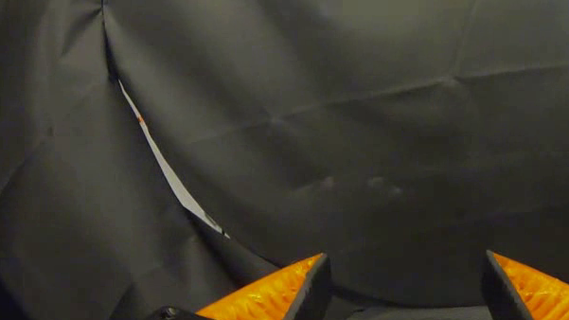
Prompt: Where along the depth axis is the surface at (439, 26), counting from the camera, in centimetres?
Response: 37.0cm.

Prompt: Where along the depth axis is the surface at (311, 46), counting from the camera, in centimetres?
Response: 43.9cm.

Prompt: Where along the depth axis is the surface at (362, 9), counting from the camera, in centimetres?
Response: 39.1cm.

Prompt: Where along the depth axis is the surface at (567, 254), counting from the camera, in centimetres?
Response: 50.5cm.

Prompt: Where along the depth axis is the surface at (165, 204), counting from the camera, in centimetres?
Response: 57.1cm.

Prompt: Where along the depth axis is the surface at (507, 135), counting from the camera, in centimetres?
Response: 42.5cm.

